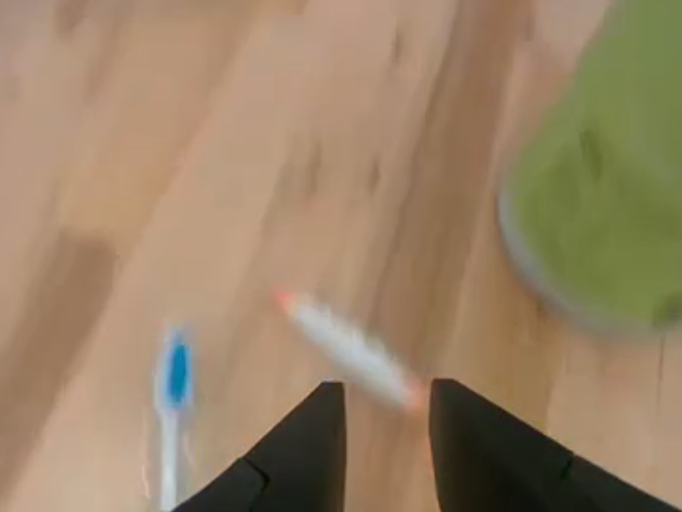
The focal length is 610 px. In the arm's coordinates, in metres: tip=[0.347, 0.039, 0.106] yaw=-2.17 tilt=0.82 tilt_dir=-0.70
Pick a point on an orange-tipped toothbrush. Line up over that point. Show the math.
Orange-tipped toothbrush: at (343, 346)
Where the gripper would land: (332, 499)
Gap right in the image ≈ 0.004 m
Gap up in the image ≈ 0.057 m
Image right, in the arm's axes = (cos(yaw), sin(yaw)) = (cos(-2.17), sin(-2.17)) = (-0.564, -0.826)
Image up, in the arm's axes = (-sin(yaw), cos(yaw)) = (0.826, -0.564)
Move = gap right * image right + gap up * image up = 0.004 * (-0.564, -0.826) + 0.057 * (0.826, -0.564) = (0.045, -0.035) m
Goal = tip + move = (0.347, 0.039) + (0.045, -0.035) = (0.392, 0.004) m
Length of the move = sqrt(0.045^2 + (-0.035)^2) = 0.057 m
Lined up already (within 0.02 m)? 0.057 >= 0.02, so no
